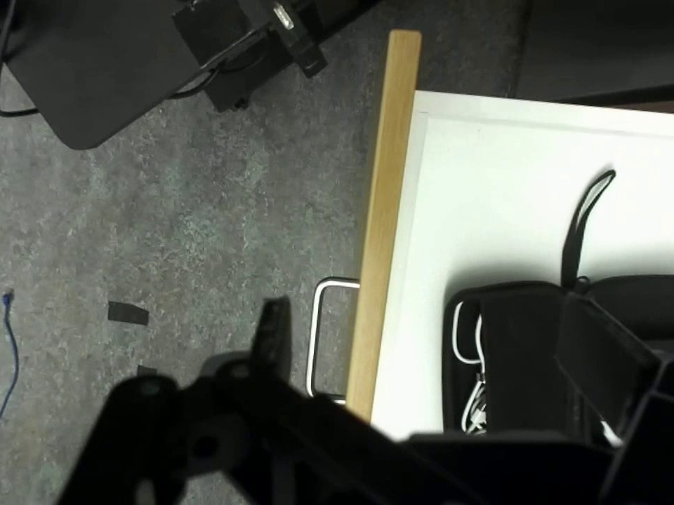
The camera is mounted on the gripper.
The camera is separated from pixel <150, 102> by 398mm.
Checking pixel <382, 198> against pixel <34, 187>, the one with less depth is pixel <382, 198>.
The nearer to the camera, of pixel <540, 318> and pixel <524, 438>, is pixel <524, 438>.
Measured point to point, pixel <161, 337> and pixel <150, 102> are 945mm apart.
